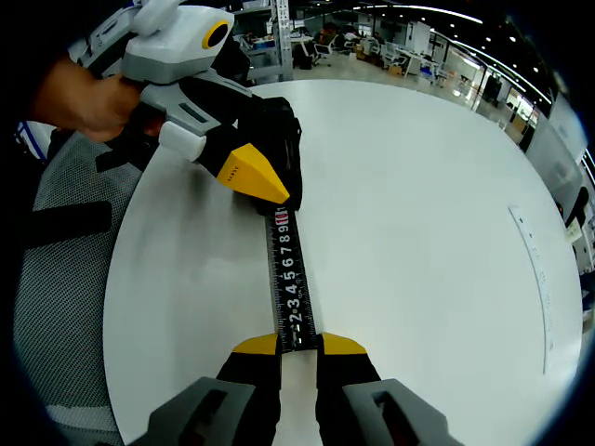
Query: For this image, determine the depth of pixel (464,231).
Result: Around 155 mm
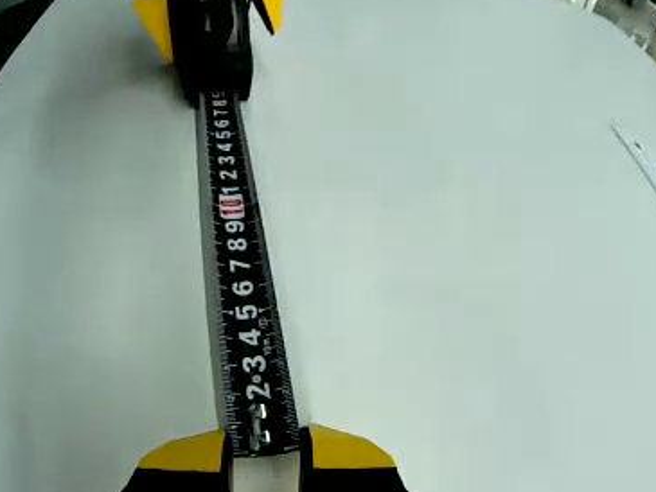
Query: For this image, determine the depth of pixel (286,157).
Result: Around 190 mm
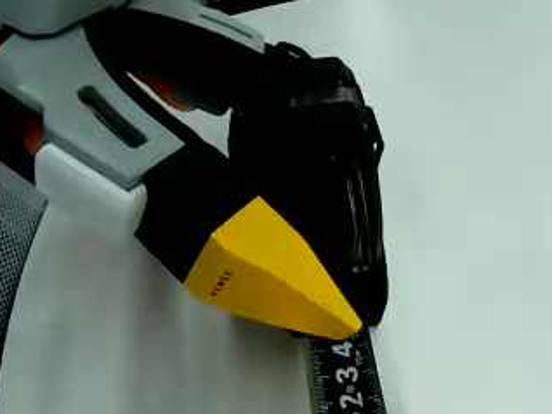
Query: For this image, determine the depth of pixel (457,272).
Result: Around 146 mm
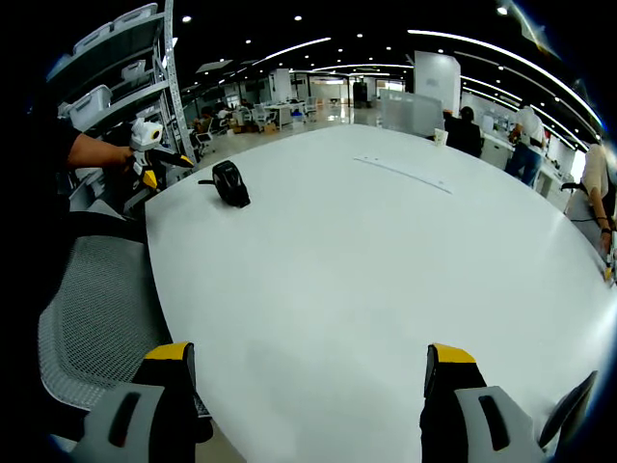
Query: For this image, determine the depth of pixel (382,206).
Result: Around 341 mm
